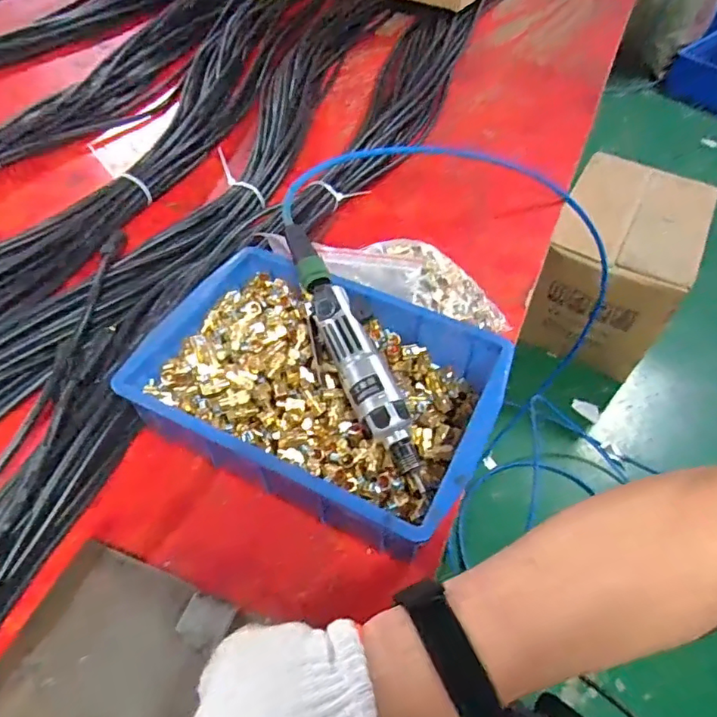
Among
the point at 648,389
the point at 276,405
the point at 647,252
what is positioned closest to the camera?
the point at 276,405

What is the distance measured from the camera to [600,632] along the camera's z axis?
27.2 centimetres

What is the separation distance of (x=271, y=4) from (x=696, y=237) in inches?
46.38

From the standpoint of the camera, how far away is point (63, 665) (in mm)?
379

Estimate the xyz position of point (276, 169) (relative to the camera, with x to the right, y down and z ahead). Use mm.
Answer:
(-111, -256, 727)

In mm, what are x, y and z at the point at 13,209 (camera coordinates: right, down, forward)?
(-478, -206, 743)

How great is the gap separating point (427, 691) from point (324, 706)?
0.163 ft

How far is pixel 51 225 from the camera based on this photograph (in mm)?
639

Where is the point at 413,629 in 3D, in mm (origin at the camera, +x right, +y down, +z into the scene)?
(27, 135, 268)

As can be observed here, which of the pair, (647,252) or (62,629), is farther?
(647,252)

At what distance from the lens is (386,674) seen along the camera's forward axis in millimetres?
258

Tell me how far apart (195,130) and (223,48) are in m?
0.264

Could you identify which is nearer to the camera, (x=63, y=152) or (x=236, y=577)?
(x=236, y=577)

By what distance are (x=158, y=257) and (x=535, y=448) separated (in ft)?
3.379

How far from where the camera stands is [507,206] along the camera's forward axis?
0.716 metres

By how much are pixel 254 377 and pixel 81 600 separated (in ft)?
0.698

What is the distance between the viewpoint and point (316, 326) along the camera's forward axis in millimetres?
484

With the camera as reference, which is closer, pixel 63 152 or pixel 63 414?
pixel 63 414

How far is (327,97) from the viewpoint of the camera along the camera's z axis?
92.3 cm

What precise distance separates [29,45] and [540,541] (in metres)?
1.230

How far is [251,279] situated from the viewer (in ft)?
1.816

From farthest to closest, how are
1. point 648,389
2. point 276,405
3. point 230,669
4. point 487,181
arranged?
1. point 648,389
2. point 487,181
3. point 276,405
4. point 230,669

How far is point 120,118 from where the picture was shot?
33.62 inches
